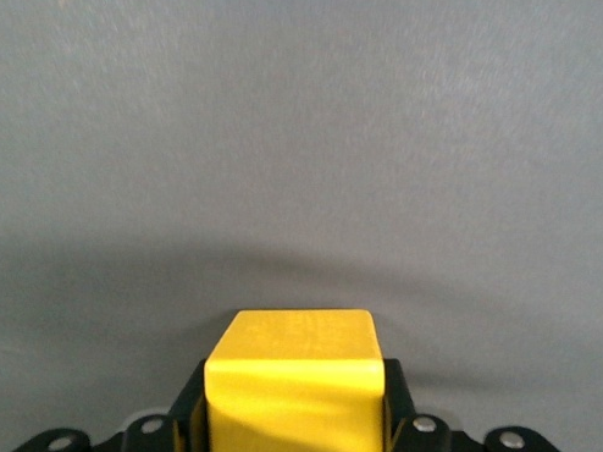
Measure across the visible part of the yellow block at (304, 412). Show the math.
Physical span ≈ 4.8 cm
Opposite edges: (209, 412), (382, 412)
Span in pixels = 382 − 209 = 173 px
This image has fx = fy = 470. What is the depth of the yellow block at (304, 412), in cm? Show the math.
Depth = focal length × physical span ÷ span in pixels = 470 × 4.8 ÷ 173 = 13.0 cm
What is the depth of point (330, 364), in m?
0.13
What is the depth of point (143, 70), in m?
0.17
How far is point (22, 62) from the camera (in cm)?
17.3
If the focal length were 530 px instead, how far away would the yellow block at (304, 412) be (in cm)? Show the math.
Depth = focal length × physical span ÷ span in pixels = 530 × 4.8 ÷ 173 = 14.7 cm
